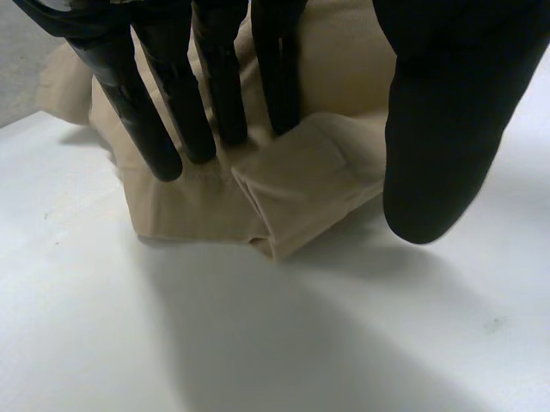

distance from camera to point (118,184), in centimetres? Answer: 44.6
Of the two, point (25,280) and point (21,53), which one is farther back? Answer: point (21,53)
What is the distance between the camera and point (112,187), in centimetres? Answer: 44.3
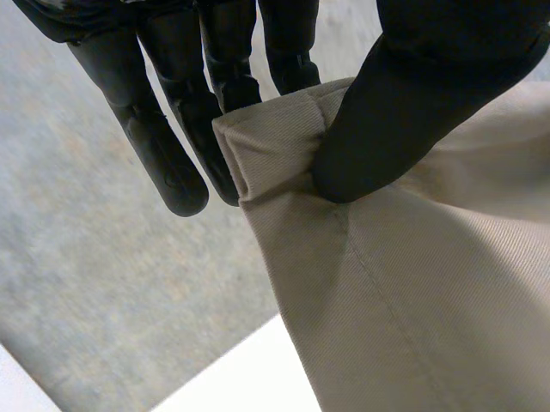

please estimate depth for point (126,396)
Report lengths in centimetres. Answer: 58.2
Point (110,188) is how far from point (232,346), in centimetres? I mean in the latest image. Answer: 35.4
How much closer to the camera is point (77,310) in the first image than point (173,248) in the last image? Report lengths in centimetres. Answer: 26.0
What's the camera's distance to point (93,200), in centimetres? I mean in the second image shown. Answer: 55.4
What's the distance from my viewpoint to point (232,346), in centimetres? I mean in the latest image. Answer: 62.0
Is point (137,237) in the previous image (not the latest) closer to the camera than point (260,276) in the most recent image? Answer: Yes.
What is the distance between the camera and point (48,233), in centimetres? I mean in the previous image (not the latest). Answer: 40.5
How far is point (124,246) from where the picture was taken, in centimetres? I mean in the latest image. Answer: 56.9
